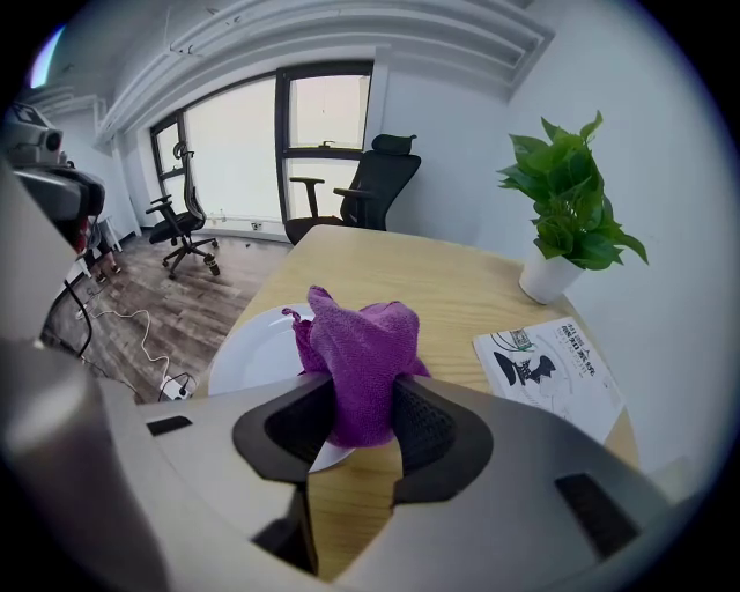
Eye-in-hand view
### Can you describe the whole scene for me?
A gripper is holding a bunched cloth above a plate on a light wooden table, with a potted plant and a printed sheet or booklet off to the right. Behind the table are black office chairs, large dark-framed windows and pale walls. Cables trail across the floor on the left.

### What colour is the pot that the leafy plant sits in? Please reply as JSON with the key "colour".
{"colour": "white"}

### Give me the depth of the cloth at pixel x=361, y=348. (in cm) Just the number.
8.7

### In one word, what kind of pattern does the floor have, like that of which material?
Wood

